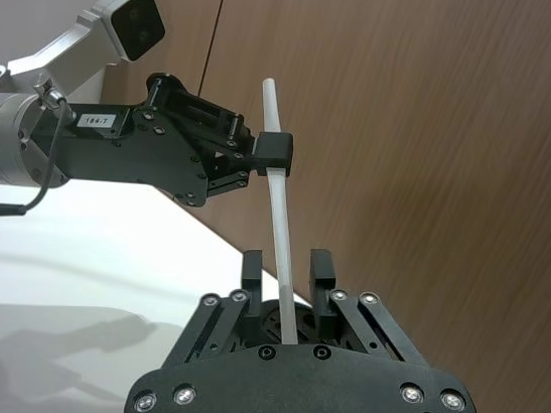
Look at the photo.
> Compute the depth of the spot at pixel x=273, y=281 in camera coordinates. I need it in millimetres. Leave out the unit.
585
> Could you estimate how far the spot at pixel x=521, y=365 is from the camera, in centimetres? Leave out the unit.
38.8
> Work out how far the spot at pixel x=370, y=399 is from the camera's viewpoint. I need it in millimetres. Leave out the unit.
106
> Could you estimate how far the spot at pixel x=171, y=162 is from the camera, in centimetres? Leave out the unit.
23.7
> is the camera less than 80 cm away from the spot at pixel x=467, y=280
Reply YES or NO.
YES
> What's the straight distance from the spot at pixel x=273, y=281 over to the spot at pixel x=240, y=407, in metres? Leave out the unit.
0.485
